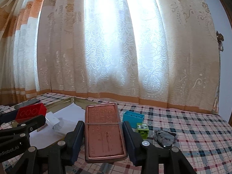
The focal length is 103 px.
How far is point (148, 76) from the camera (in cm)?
42.7
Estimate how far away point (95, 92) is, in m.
0.562
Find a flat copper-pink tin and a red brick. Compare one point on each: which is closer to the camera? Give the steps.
Flat copper-pink tin: at (104, 130), depth ≈ 10.5 cm
Red brick: at (32, 113), depth ≈ 14.8 cm
Depths: 10.5 < 14.8
Closer: flat copper-pink tin
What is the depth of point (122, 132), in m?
0.102
